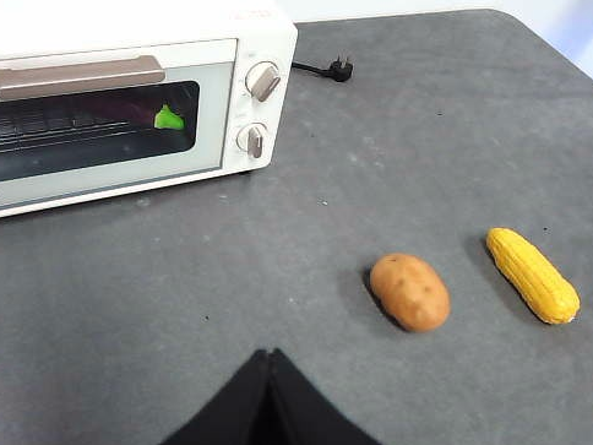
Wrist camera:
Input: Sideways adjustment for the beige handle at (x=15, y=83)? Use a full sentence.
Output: Relative to the jaws, the side-to-side position of the beige handle at (x=15, y=83) is 19.6 centimetres left.
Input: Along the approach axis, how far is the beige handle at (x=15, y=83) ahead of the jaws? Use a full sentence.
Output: In the gripper's forward direction, the gap from the tips to the beige handle at (x=15, y=83) measures 34.7 centimetres.
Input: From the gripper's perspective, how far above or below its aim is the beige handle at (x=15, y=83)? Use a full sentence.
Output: Measured in the wrist cam image, the beige handle at (x=15, y=83)'s vertical distance from the end effector's aim line is 4.4 centimetres up.
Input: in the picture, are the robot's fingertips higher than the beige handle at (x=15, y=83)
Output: No.
